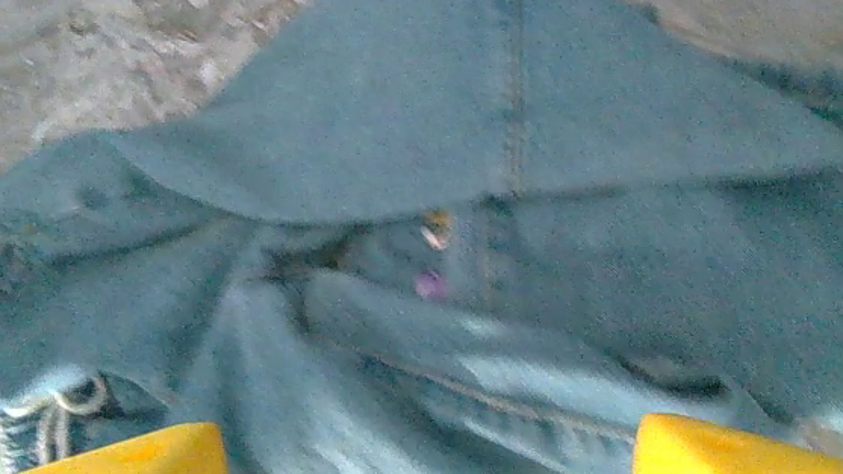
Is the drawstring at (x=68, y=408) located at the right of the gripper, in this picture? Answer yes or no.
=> No.
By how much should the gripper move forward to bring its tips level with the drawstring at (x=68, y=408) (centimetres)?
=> 24.5
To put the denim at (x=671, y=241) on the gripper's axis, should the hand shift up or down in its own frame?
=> down
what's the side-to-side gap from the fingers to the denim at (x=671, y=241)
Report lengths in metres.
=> right 0.100
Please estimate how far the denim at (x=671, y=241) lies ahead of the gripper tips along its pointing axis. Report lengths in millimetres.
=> 142
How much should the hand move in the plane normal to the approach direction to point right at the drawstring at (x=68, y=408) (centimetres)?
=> left 24.6, down 21.7
